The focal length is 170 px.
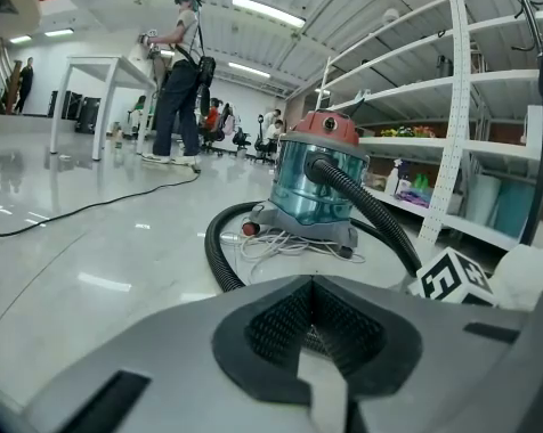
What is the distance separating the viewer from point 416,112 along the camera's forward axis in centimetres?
104.8

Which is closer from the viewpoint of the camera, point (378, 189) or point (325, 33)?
point (378, 189)

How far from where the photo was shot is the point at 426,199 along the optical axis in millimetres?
832

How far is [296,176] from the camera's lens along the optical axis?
48.0cm

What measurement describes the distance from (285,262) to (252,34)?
15.794 ft

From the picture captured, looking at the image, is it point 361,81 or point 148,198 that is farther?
point 361,81

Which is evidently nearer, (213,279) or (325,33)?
(213,279)

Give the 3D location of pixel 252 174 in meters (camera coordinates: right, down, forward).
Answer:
(-0.225, -0.473, 1.962)

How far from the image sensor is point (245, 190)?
113.7 centimetres

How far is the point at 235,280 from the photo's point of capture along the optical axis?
0.323 meters

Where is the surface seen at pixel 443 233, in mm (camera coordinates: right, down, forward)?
(1284, 186, 926)

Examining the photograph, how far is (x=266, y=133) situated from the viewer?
394.2 centimetres

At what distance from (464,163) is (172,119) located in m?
2.261

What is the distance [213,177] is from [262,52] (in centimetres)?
447.2

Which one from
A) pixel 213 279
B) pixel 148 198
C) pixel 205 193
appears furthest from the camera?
pixel 205 193

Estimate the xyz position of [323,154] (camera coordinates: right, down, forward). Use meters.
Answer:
(0.129, -0.158, 0.402)

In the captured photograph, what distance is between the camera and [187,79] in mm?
1159

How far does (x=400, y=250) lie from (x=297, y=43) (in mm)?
4591

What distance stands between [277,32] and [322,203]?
13.833ft

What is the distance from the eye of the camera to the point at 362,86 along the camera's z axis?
158.5cm

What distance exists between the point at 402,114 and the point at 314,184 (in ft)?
5.581

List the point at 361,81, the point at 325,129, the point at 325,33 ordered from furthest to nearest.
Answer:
the point at 325,33 → the point at 361,81 → the point at 325,129

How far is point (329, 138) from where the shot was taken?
405 mm
